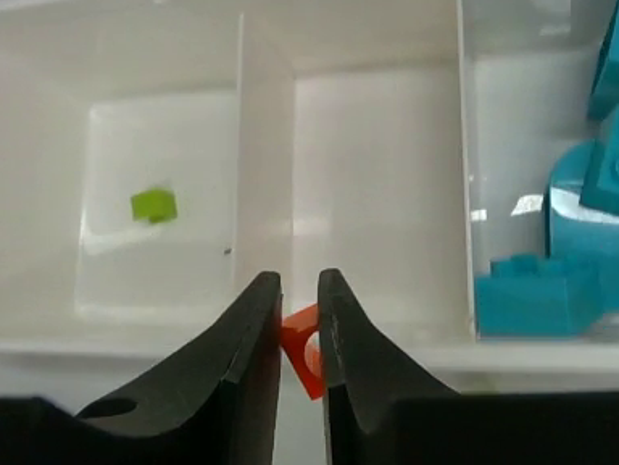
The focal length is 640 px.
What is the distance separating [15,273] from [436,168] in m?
0.20

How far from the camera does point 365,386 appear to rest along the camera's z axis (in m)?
0.08

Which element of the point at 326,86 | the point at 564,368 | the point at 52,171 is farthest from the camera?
the point at 52,171

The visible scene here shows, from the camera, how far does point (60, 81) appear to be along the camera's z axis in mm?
325

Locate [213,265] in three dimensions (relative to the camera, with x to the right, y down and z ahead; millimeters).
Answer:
(-47, 16, 315)

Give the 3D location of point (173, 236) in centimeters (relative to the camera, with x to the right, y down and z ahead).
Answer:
(-6.9, 0.2, 32.4)

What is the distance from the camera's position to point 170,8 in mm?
253

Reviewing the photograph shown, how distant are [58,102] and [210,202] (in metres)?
0.10

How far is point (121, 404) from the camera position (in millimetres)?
76

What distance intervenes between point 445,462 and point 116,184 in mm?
329

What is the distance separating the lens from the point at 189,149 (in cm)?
32.8

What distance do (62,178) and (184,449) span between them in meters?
0.31

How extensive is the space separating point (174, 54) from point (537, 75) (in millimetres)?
164

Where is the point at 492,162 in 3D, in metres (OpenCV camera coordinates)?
(0.080, -0.031, 0.276)

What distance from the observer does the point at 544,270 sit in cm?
20.5

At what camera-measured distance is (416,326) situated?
277mm

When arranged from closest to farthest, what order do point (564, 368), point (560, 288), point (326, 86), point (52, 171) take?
point (564, 368)
point (560, 288)
point (326, 86)
point (52, 171)

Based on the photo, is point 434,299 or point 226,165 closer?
point 434,299

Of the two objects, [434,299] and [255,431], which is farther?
[434,299]

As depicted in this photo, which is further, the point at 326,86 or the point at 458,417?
the point at 326,86

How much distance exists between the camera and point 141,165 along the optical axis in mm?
337

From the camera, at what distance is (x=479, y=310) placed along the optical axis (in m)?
0.21

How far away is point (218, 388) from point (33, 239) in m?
0.27
